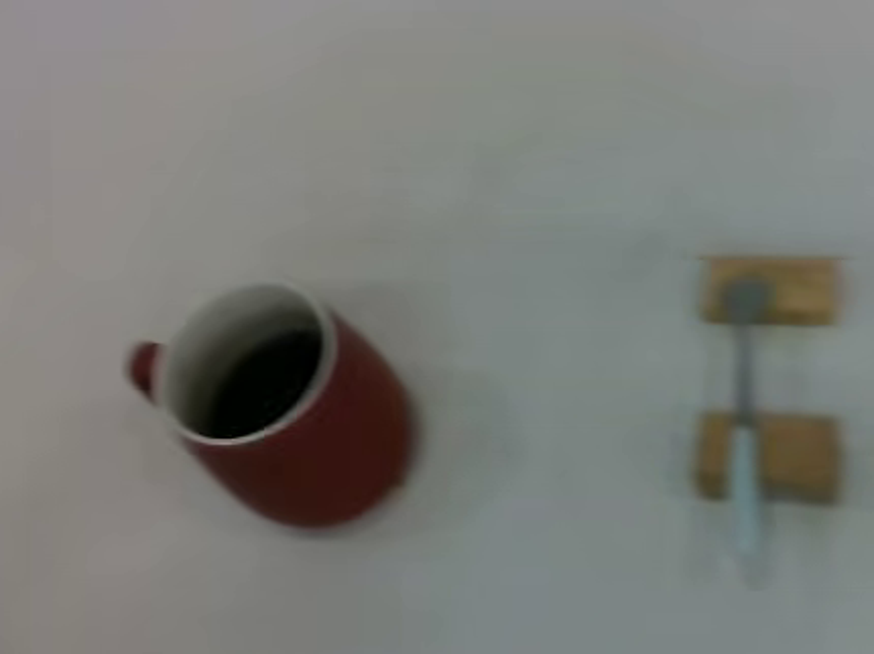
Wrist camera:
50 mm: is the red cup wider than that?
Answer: Yes.
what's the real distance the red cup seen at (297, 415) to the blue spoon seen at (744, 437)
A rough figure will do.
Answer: A straight line from the red cup to the blue spoon would be 183 mm long.
